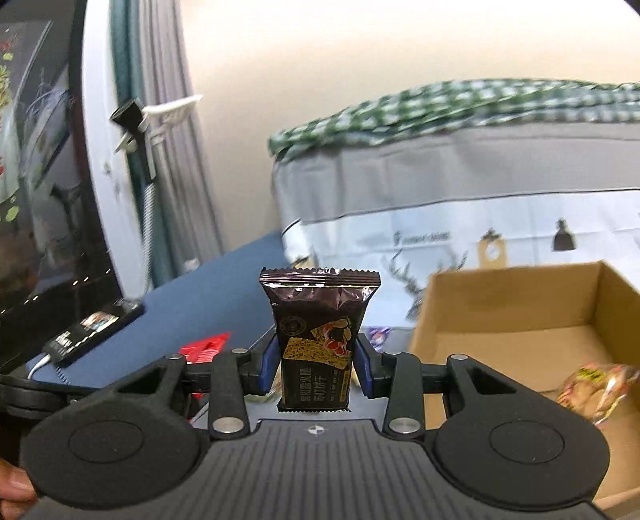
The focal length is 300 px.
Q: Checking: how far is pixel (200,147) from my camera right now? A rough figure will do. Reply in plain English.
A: I'd estimate 1018 millimeters.
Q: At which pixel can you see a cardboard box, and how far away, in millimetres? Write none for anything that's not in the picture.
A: (516,305), 359 millimeters
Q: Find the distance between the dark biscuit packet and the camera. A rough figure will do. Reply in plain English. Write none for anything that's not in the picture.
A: Approximately 118 millimeters.
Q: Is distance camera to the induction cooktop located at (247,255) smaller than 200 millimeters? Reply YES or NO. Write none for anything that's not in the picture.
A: none
